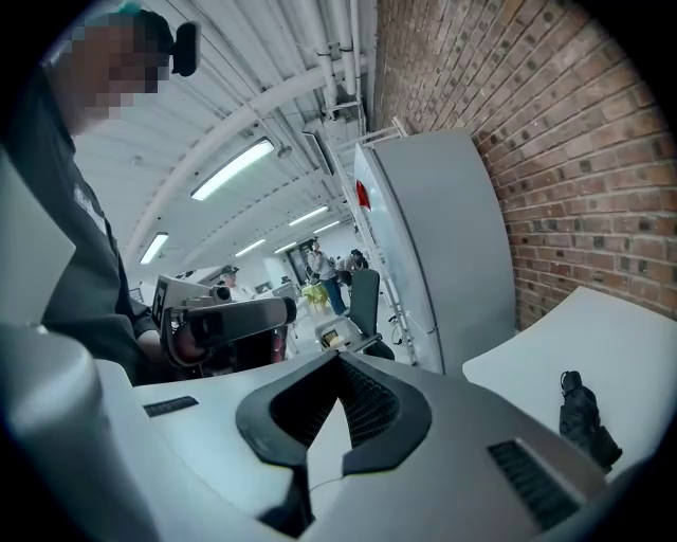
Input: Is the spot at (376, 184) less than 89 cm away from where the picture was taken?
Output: yes
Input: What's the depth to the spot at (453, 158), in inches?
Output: about 19.5 in
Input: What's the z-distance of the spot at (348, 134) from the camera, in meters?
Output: about 1.654 m
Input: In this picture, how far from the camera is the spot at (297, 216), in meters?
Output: about 3.526 m
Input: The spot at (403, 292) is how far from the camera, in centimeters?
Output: about 85.8 cm
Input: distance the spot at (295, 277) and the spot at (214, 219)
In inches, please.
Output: about 84.9 in
